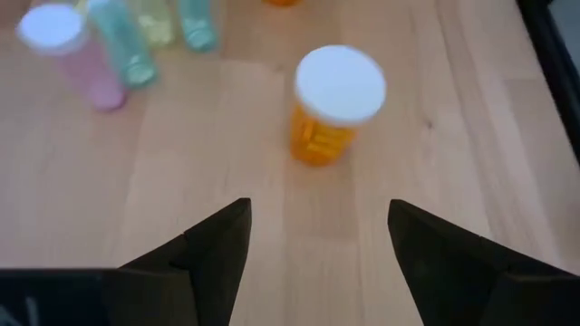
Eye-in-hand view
<question>The arm must reach the white cap @ (341,82), starting from the bottle @ (53,32); which direction across the image is that, right or left?</question>
<answer>right</answer>
<question>Suppose the bottle @ (53,32) gets nudged to the right in the picture; would it end up more centred?</question>
<answer>yes</answer>
